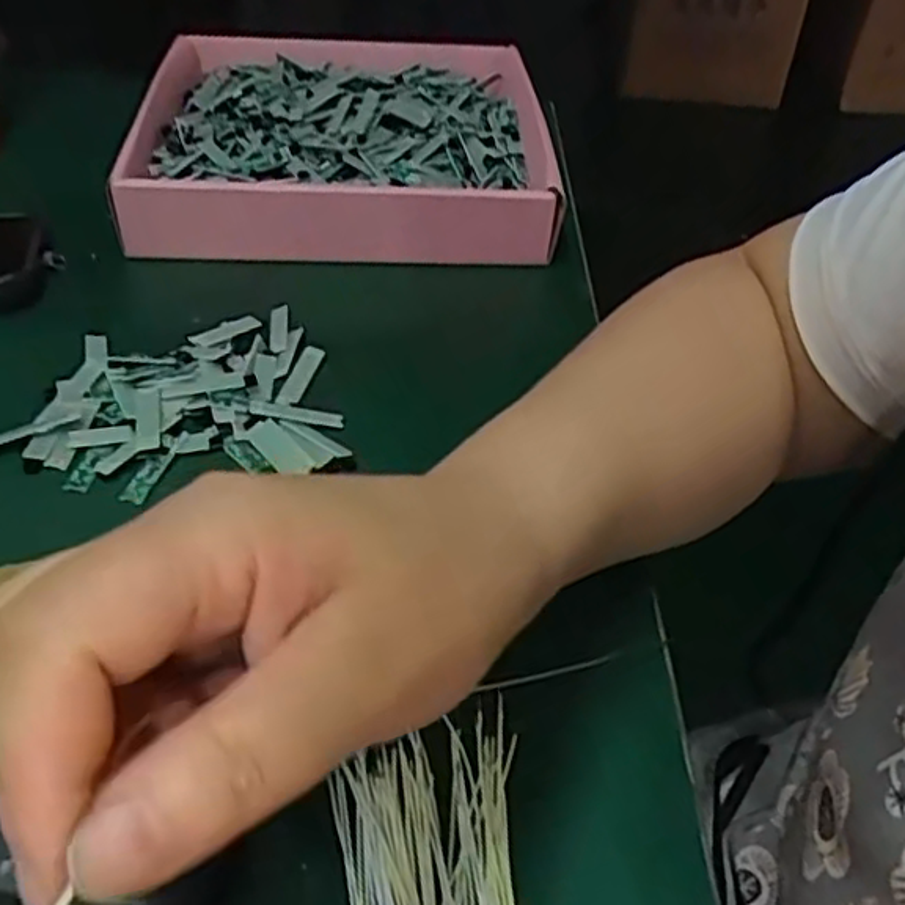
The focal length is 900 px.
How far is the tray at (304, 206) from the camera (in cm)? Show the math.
Edge pixels: (112, 169), (561, 178)
Real size ≈ 26.0 cm
Apparent size = √((561 - 112)² + (178 - 169)²) = 449 px
Depth = focal length · real size / apparent size = 900 · 26.0 / 449 = 52.1 cm
